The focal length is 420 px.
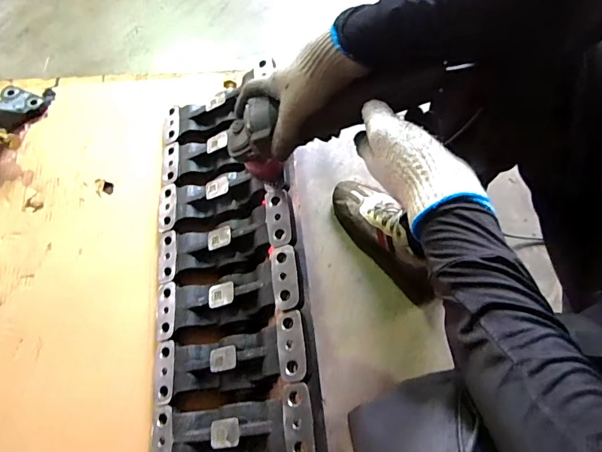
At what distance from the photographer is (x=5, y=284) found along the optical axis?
2.002ft

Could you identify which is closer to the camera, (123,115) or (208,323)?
(208,323)

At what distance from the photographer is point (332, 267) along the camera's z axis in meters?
0.789

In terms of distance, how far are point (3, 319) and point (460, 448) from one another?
2.041 feet

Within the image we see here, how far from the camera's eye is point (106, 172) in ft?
2.284

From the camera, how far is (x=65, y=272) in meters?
0.631

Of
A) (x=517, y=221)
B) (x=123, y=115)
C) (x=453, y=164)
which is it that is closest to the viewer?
(x=453, y=164)

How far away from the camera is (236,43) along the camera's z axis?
0.995 meters

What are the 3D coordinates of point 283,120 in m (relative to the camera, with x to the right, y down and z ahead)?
(-0.019, -0.115, 0.456)

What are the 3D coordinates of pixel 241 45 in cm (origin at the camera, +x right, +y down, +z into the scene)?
(-14.3, -42.9, 99.4)

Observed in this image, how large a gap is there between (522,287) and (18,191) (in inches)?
28.43

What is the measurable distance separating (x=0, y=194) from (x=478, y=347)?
0.725 meters

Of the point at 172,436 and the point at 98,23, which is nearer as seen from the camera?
the point at 172,436

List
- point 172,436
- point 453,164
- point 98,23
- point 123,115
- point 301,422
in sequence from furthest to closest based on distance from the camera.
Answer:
point 98,23 → point 123,115 → point 172,436 → point 301,422 → point 453,164

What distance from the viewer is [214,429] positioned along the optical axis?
497 millimetres

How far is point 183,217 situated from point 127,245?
0.116 metres

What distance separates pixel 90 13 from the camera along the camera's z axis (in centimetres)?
99.5

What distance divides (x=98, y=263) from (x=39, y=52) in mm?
600

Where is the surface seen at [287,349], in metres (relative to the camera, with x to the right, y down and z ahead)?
(-0.017, 0.145, 0.489)

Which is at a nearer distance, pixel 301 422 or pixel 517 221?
pixel 301 422

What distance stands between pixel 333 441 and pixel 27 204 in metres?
0.617

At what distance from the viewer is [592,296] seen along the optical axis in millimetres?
517

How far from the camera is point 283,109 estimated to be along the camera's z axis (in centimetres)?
45.3
